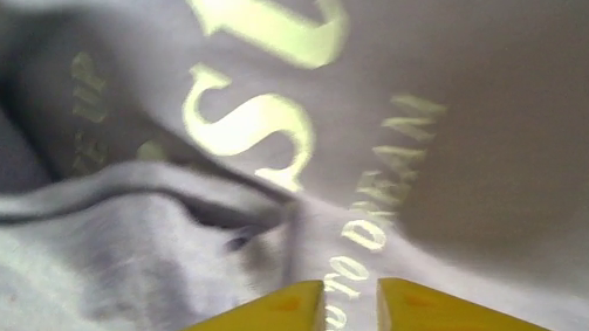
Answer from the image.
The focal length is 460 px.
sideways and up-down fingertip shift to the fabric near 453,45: right 0.018 m / up 0.050 m
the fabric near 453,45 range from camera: 0.083 m
